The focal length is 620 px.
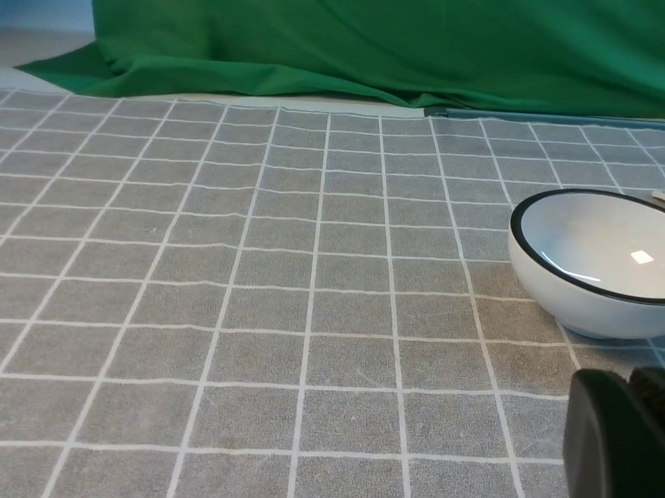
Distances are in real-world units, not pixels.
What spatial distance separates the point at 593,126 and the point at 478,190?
0.193m

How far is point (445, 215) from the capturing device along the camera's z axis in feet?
1.475

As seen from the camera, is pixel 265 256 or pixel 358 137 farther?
pixel 358 137

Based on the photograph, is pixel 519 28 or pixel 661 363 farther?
pixel 519 28

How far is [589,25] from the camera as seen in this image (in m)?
0.583

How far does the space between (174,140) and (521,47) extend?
336 mm

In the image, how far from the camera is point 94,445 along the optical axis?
275 millimetres

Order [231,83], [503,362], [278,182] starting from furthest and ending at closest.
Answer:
1. [231,83]
2. [278,182]
3. [503,362]

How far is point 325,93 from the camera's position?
0.622 m

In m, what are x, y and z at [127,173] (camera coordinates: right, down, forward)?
(-0.150, -0.056, 0.475)

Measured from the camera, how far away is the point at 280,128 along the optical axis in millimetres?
558

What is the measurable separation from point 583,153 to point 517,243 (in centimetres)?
26.3

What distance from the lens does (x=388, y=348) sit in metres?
0.332

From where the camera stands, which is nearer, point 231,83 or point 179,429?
point 179,429

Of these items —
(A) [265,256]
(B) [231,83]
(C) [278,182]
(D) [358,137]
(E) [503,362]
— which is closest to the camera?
(E) [503,362]

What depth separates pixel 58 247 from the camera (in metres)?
0.394

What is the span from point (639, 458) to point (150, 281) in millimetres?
322

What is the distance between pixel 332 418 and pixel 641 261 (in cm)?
20.6

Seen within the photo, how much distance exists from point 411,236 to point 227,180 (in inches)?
5.83

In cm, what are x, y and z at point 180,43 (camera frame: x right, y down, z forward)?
(-14.3, -19.5, 61.0)

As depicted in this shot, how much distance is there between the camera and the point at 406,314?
1.162 ft

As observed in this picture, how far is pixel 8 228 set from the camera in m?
0.408

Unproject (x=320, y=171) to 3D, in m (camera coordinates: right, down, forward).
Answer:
(-0.009, -0.062, 0.496)
